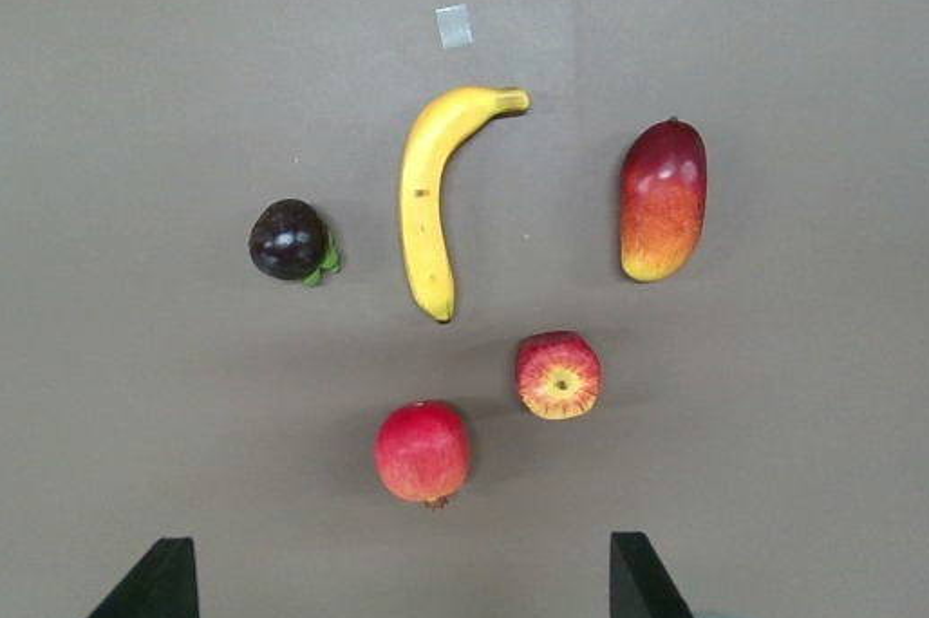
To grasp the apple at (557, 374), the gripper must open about 6.3 cm.
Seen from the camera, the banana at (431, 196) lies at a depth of 53.0 cm.
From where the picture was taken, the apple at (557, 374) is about 52.2 cm away.
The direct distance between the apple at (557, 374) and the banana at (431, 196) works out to 16.4 cm.
